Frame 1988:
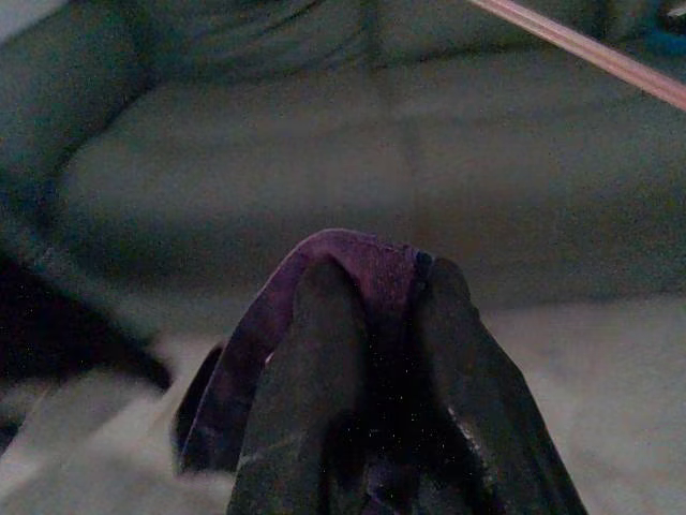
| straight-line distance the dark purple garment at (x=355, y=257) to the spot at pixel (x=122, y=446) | 0.868 meters |
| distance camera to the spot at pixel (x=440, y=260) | 0.083 meters |
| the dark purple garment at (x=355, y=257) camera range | 0.081 meters |
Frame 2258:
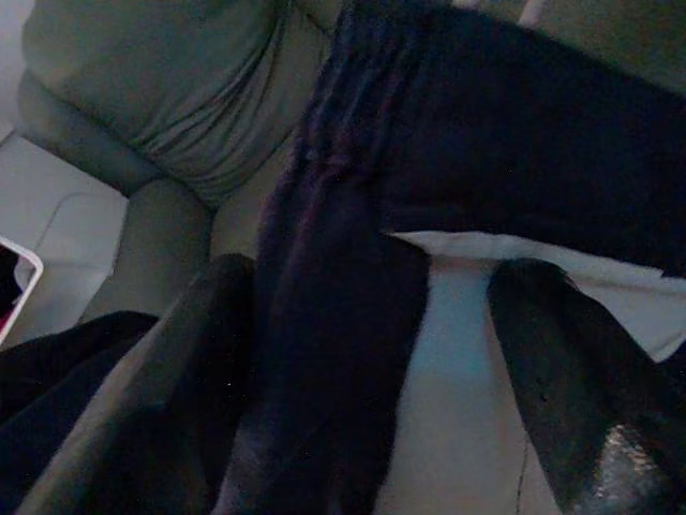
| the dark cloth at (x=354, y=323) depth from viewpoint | 0.084 meters |
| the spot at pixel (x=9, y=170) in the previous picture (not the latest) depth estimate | 0.557 meters |
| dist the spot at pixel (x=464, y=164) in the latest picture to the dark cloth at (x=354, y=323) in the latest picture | 0.038 meters |
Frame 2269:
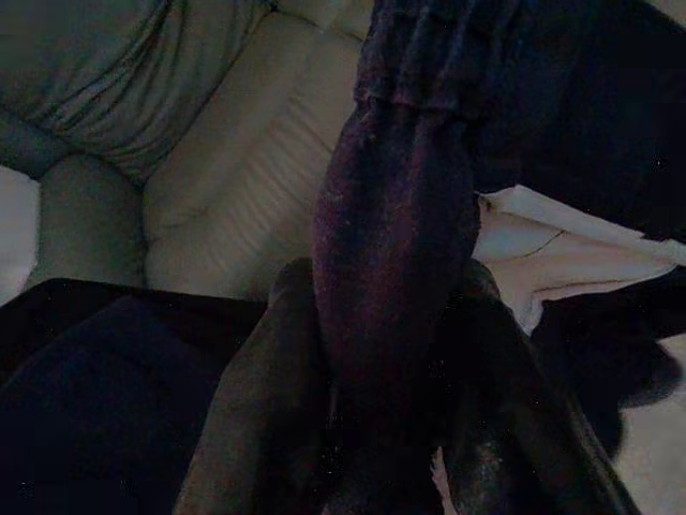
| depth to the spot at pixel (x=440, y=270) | 0.061 meters |
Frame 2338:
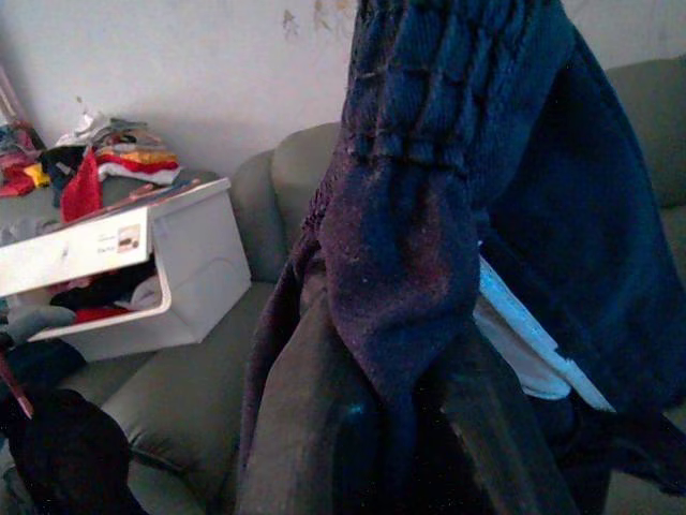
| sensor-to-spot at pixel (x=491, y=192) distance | 0.080 meters |
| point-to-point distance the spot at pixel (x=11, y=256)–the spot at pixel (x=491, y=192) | 0.939 meters |
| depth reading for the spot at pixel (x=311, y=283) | 0.082 meters |
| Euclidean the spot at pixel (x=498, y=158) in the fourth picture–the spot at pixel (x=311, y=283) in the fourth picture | 0.041 meters |
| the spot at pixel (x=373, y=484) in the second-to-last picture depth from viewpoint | 0.067 meters |
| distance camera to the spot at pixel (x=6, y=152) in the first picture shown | 0.547 meters |
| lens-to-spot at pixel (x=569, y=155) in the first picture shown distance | 0.588 meters |
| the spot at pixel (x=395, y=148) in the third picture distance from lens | 0.064 meters |
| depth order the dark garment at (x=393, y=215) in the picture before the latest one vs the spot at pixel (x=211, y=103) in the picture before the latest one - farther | the spot at pixel (x=211, y=103) in the picture before the latest one |
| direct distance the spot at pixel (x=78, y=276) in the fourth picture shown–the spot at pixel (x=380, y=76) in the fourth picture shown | 0.810 meters |
